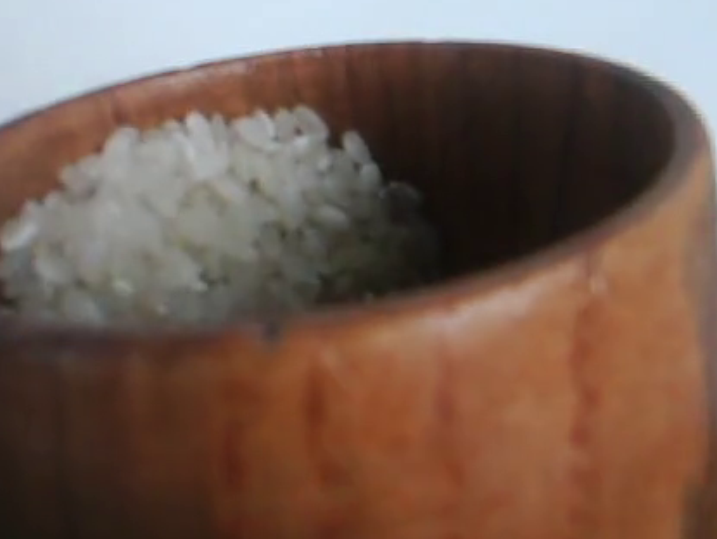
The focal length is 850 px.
### Find the distance between the wooden cup at column 332, row 396 and the camera.
[A] 56 millimetres [B] 14 millimetres [C] 114 millimetres [D] 28 millimetres
A

### Depth to the point at column 609, row 513, please.
[A] 26 millimetres [B] 67 millimetres [C] 108 millimetres [D] 42 millimetres
B

### What distance is there between the point at column 609, row 513 and the wooden cup at column 332, row 396?
[A] 25 millimetres [B] 51 millimetres
A

### Can you tell how far the point at column 652, row 380 is from the camera?
[A] 67 millimetres [B] 140 millimetres
A

### From the viewpoint of this shot, is the point at column 88, row 0 under 100 millimetres away?
[A] No [B] Yes
A

### Give me the range from the camera to the point at column 460, row 182.
[A] 116 millimetres [B] 76 millimetres
A

### Can you tell how far the point at column 361, row 500 is from the camera?
[A] 120 millimetres [B] 59 millimetres [C] 489 millimetres [D] 242 millimetres
B

### Give me the depth of the point at column 279, row 439.
[A] 57 millimetres [B] 38 millimetres
A

